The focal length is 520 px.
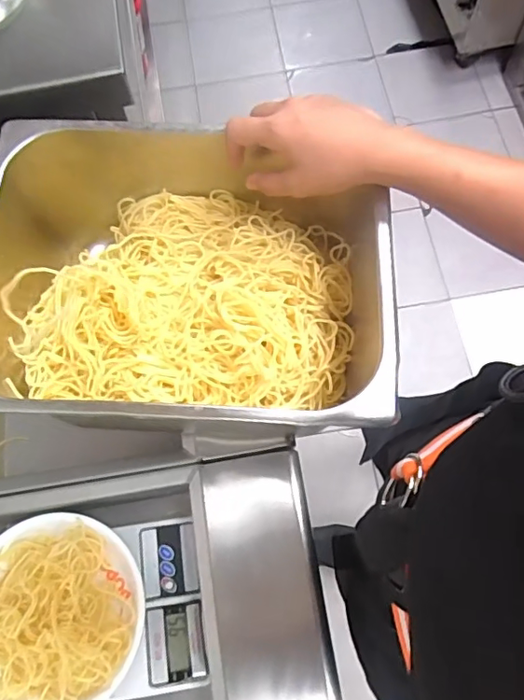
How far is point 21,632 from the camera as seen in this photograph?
46.5cm

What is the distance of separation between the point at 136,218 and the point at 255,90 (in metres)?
1.36

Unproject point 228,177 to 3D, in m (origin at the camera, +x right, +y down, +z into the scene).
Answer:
(-0.031, -0.163, 0.500)

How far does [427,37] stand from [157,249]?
161.2cm

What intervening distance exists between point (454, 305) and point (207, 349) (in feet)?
3.76

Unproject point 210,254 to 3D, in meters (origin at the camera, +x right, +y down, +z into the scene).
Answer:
(-0.048, -0.088, 0.485)

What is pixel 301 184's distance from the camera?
41.7 centimetres

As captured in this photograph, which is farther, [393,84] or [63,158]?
[393,84]

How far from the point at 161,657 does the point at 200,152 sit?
1.549 ft

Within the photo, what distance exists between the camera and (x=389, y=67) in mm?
1667

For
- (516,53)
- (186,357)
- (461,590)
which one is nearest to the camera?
(461,590)

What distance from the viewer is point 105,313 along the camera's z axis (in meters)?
0.44

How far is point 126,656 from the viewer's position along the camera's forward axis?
0.47 metres

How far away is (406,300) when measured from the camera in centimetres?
157.5

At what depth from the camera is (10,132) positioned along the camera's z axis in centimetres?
44.3

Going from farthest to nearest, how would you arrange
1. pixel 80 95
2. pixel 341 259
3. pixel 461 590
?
1. pixel 80 95
2. pixel 341 259
3. pixel 461 590

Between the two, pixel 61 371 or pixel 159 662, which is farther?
pixel 159 662

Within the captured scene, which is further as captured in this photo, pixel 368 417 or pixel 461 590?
pixel 368 417

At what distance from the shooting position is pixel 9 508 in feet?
1.62

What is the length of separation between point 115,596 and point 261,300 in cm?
30.9

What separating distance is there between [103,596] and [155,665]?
85 millimetres

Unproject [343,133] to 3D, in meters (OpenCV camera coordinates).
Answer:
(0.061, -0.163, 0.395)

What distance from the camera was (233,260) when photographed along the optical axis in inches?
18.34
